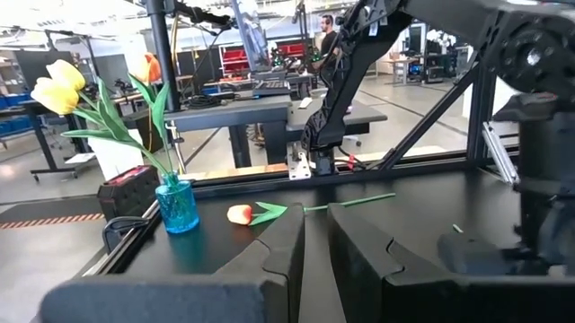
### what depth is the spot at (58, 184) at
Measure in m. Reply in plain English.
The camera sees the spot at (58, 184) at a depth of 3.27 m.

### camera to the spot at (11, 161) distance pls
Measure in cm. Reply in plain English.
In this image, the depth of the spot at (11, 161) is roughly 429 cm.

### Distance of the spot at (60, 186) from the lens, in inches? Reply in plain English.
From the lens, the spot at (60, 186) is about 126 in away.

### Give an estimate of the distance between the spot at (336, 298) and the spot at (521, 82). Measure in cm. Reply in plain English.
The spot at (521, 82) lies at a distance from the spot at (336, 298) of about 29 cm.

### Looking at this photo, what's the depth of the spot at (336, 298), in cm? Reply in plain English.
In camera coordinates, the spot at (336, 298) has a depth of 35 cm.

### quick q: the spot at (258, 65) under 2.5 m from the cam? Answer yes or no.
Yes.

